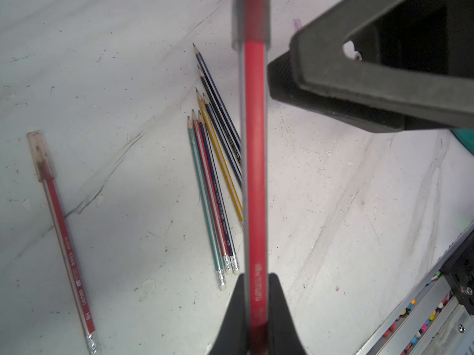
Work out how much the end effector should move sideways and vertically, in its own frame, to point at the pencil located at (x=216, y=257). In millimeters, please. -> Left 46 mm; down 90 mm
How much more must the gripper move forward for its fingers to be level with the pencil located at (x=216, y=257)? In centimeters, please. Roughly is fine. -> 9 cm
